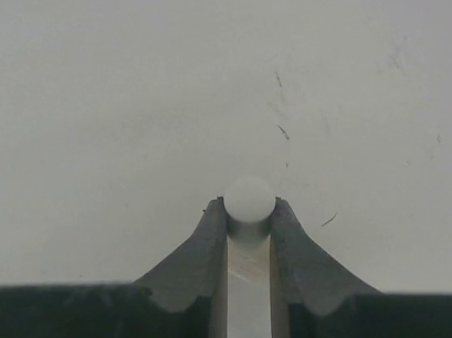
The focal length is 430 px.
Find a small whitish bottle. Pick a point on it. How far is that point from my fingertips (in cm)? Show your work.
Where the fingertips would meet: at (251, 211), depth ≈ 14.9 cm
Small whitish bottle: at (250, 202), depth ≈ 13.1 cm
Forward = object depth − fingertip depth = 13.1 − 14.9 = -1.8 cm
Right of the fingertips ≈ 0.0 cm
Down from the fingertips ≈ -0.5 cm
Total distance = √(forward² + right² + down²) = √((-1.8)² + 0.0² + (-0.5)²) = 1.9 cm
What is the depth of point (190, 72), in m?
0.324
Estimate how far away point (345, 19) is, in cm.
33.7
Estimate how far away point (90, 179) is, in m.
0.294
